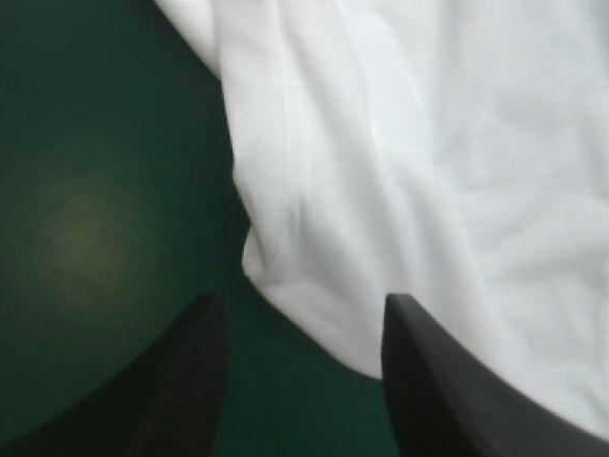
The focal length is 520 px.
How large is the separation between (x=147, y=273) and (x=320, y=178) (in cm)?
8.0

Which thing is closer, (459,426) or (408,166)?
(459,426)

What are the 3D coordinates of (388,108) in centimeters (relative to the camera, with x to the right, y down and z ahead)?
(3.3, -4.7, 20.1)

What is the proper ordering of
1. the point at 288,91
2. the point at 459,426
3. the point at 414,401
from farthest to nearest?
the point at 288,91
the point at 414,401
the point at 459,426

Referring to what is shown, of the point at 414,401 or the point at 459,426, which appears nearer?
the point at 459,426

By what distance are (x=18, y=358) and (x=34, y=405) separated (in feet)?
0.069

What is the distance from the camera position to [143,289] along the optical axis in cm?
21.3

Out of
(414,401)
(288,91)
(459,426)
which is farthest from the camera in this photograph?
(288,91)

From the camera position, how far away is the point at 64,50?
7.67 inches

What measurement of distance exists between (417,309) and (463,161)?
0.374 feet

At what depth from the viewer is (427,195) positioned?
0.202 metres

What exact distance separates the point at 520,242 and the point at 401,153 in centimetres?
6.1

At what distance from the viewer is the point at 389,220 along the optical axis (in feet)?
0.658

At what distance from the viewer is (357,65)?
19.6cm

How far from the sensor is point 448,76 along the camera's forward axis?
0.659ft

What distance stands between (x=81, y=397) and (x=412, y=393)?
17.1 cm

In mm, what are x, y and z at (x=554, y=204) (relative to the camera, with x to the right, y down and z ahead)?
(99, -10, 208)

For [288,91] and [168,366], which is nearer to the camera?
[168,366]

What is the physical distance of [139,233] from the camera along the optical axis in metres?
0.209

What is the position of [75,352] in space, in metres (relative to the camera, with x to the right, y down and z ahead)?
(-0.093, 0.050, 0.217)

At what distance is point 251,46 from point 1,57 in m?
0.095

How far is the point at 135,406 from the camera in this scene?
0.246 feet

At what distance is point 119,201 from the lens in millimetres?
206
